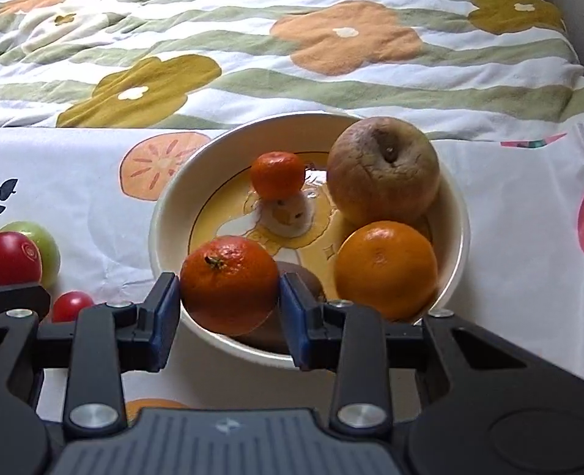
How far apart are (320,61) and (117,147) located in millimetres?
469

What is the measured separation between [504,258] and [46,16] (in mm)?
1170

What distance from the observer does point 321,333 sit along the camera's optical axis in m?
0.103

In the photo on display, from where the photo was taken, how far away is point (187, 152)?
36.7 centimetres

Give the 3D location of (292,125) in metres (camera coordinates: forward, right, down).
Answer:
(0.335, 0.001, -0.083)

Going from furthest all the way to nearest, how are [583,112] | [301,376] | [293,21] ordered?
[293,21] > [583,112] > [301,376]

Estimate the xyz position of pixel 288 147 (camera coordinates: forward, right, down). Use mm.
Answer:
(340, -2, -67)

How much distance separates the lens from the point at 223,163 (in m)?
0.327

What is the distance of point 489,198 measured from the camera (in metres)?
0.316

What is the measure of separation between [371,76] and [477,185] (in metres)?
0.449

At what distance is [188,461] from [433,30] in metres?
0.894

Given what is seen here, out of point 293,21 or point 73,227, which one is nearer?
point 73,227

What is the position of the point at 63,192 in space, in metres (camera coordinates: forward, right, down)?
(0.348, -0.191, -0.035)

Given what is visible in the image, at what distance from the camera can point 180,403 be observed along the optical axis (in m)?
0.243

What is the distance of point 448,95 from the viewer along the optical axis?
666 millimetres

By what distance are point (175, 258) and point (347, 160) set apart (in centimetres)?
12.1

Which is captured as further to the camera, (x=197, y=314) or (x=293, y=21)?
(x=293, y=21)

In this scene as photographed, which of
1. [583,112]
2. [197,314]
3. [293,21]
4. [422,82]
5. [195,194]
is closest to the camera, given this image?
[197,314]

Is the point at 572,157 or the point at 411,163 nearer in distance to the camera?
the point at 411,163

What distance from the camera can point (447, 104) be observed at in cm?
65.2

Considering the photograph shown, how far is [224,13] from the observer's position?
0.881m

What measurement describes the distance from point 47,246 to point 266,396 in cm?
17.1

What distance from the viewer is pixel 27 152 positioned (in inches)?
15.18
